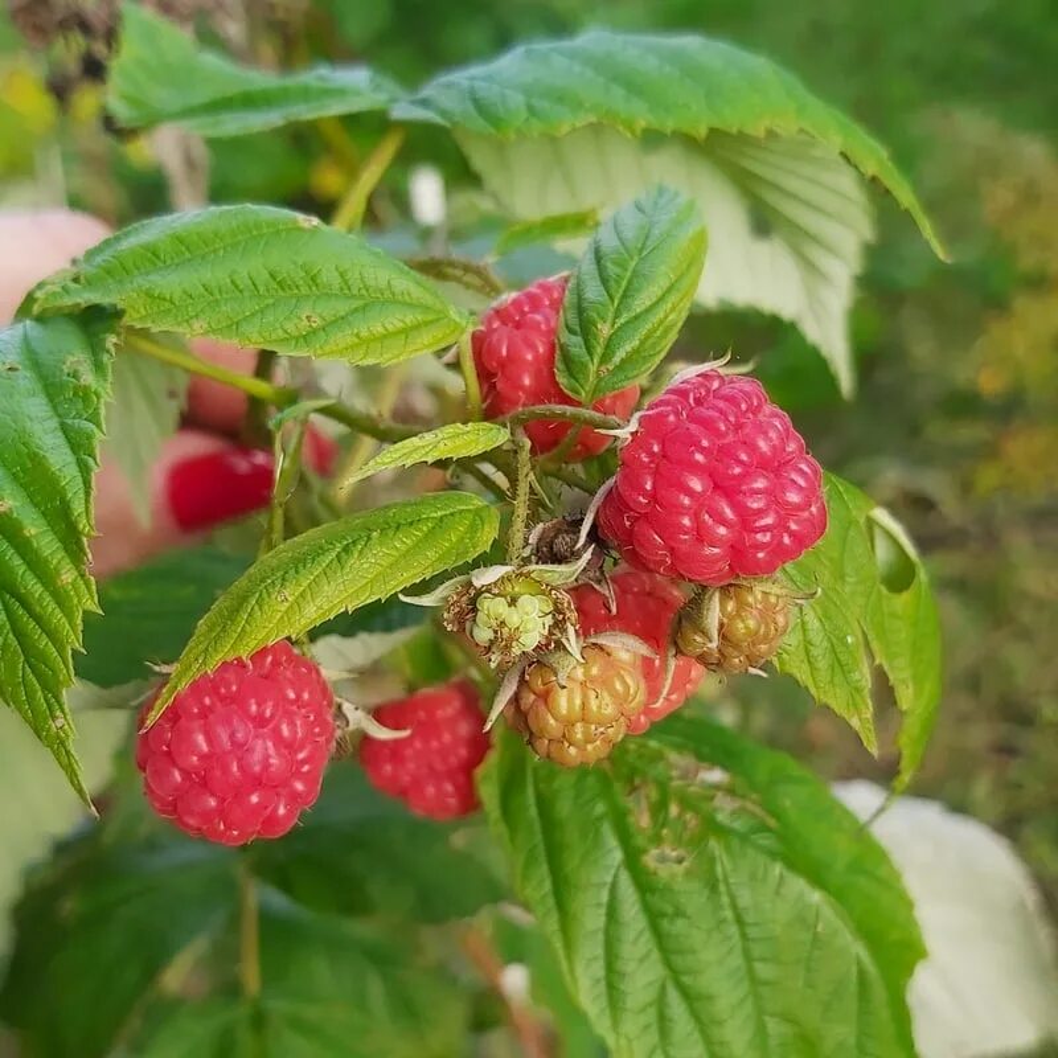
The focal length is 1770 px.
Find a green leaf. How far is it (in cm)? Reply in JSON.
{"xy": [700, 155], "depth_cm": 22.6}
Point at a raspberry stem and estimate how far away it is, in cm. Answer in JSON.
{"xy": [265, 388], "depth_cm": 17.6}
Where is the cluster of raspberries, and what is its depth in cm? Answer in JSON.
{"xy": [565, 706], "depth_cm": 14.5}
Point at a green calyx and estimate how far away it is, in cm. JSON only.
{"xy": [511, 618], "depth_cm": 14.0}
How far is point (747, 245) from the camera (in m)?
0.231
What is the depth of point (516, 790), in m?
0.184
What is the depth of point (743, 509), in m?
0.143
